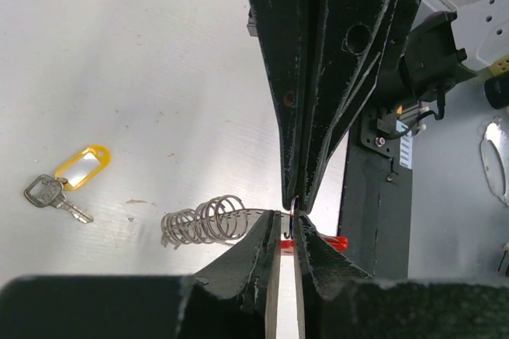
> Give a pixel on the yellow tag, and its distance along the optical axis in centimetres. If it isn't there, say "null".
(82,167), 29 centimeters
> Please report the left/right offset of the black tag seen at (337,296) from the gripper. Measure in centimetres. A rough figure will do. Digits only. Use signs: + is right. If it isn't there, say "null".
null
